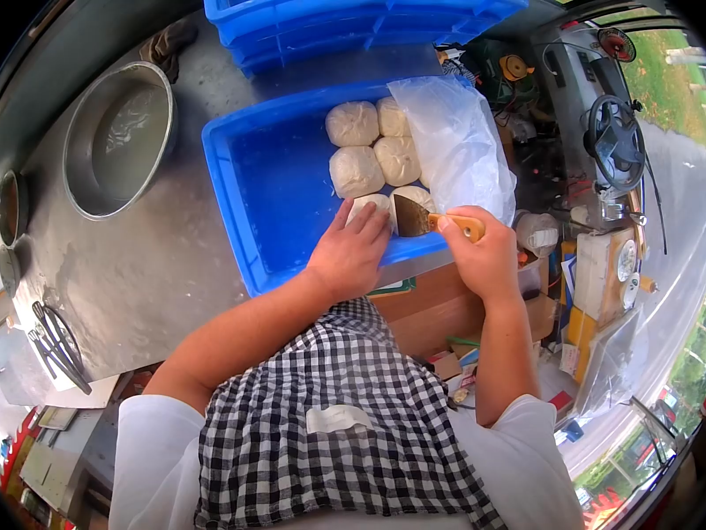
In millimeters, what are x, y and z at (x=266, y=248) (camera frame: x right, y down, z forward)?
(-151, -29, 456)

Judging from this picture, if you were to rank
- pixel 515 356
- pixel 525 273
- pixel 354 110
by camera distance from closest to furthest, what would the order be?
pixel 515 356, pixel 354 110, pixel 525 273

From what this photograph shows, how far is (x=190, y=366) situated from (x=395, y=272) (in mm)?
535

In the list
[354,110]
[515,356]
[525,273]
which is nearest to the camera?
[515,356]

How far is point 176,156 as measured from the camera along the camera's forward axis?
389mm

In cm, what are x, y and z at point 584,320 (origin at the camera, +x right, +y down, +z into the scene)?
(122.6, 26.9, 102.5)

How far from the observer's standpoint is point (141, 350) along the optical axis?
474mm

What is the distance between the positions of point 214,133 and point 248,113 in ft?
0.19

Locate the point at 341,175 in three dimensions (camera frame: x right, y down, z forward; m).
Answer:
(-0.019, -0.144, 0.420)

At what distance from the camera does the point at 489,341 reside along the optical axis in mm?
300

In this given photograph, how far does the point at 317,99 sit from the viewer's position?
0.35m

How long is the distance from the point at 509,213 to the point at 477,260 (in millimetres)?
168

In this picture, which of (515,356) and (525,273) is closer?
(515,356)

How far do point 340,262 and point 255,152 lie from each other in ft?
0.78

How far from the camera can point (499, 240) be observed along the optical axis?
0.28 m

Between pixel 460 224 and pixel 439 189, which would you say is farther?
pixel 439 189

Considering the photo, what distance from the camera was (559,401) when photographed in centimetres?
126.0

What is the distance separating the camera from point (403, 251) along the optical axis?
1.387 ft

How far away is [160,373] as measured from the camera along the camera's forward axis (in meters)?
0.22

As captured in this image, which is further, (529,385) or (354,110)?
(354,110)

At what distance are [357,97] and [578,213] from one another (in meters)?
1.16

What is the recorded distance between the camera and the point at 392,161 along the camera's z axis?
41.9 cm

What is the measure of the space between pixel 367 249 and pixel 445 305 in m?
1.25
